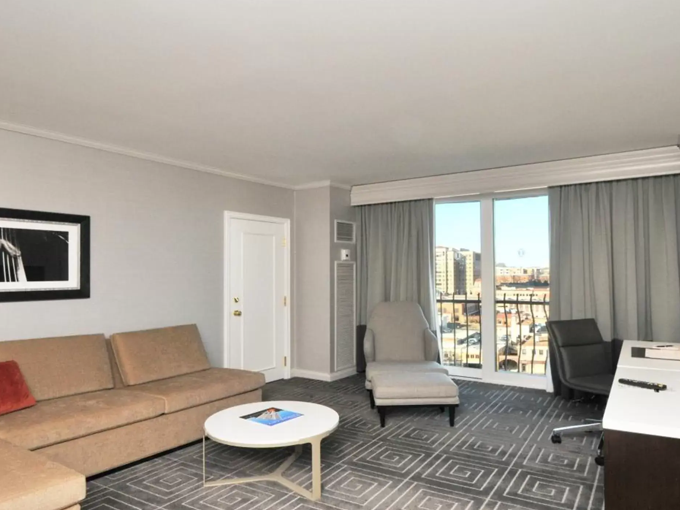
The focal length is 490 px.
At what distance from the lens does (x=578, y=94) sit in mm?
3087

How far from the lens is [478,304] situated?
5.76 meters

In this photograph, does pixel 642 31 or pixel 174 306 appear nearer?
pixel 642 31

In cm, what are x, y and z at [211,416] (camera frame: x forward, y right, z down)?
(345, -91, 114)

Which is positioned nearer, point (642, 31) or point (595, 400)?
point (642, 31)

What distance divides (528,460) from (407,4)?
2997mm

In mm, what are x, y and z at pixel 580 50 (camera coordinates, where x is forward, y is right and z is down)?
(2474, 1230, -1045)

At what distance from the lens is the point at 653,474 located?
184cm

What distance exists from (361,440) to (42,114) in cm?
334

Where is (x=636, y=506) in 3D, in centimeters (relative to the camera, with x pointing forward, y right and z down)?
(187, 116, 98)

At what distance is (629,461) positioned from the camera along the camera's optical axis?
1.87 meters

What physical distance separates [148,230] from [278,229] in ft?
5.88

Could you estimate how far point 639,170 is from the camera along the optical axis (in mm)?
4520

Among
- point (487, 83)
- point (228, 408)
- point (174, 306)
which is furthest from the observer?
point (174, 306)

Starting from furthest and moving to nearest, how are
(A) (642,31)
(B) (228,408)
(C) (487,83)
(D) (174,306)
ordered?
(D) (174,306)
(B) (228,408)
(C) (487,83)
(A) (642,31)

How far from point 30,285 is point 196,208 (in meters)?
1.71

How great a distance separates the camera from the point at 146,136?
398 centimetres

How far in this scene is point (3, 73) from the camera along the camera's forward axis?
108 inches

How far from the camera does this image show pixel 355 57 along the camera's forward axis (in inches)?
101

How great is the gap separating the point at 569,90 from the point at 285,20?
1876 millimetres

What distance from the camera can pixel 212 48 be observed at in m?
2.45

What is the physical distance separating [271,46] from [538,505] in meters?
2.87

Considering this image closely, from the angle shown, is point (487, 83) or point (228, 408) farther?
point (228, 408)
